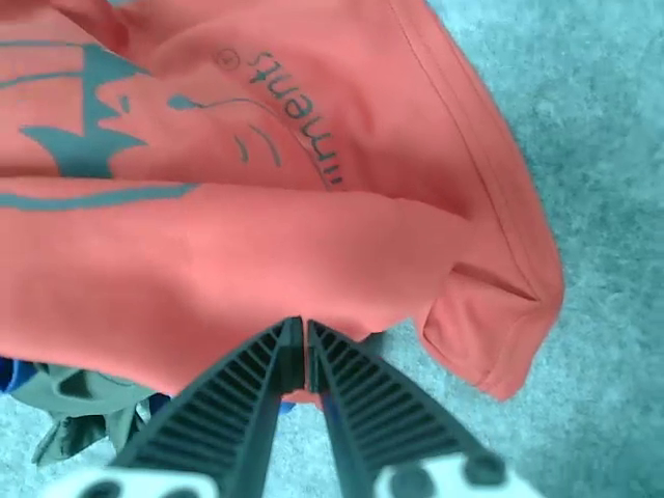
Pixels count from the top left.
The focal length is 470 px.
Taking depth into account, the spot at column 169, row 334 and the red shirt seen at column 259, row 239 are 1.5 inches apart.
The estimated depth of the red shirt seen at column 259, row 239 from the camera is 5.8 inches.
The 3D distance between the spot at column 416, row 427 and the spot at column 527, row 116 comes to 7.1 inches.
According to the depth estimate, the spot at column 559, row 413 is 8.8 inches from the camera.
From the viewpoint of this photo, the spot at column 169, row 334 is 5.4 inches away.
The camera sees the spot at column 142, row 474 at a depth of 2.9 inches.
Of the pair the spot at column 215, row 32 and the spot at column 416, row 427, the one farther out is the spot at column 215, row 32.
